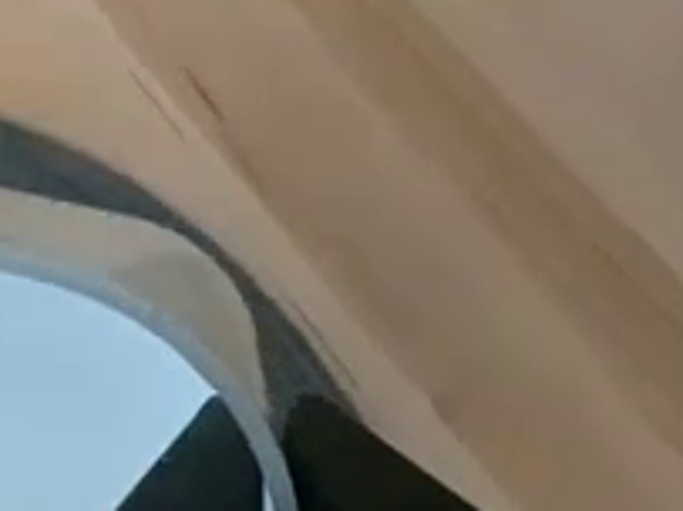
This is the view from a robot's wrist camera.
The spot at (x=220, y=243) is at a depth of thirty-one centimetres.
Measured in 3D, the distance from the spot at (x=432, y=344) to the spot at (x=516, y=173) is five centimetres.
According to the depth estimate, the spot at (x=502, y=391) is thirty-one centimetres from the camera.
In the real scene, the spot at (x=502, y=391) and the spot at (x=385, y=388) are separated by three centimetres, point to point.
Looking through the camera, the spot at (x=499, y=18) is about thirty-two centimetres away.
